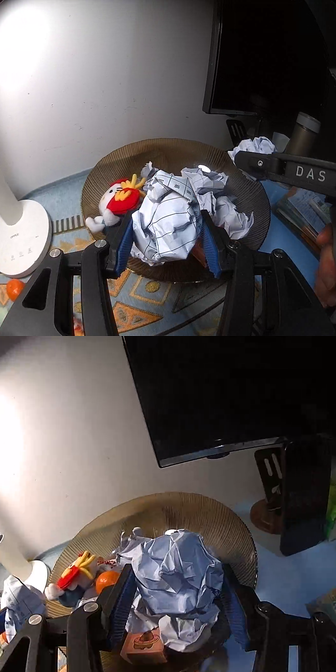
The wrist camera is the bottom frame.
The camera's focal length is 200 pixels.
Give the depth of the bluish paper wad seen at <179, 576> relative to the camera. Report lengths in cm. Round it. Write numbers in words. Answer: Nine centimetres.
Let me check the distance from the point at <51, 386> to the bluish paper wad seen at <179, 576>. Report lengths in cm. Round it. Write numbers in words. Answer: Thirty centimetres.
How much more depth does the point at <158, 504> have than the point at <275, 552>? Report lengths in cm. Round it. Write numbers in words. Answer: Seven centimetres.
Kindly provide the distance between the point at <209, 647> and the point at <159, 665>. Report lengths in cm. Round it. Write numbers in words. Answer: Six centimetres.
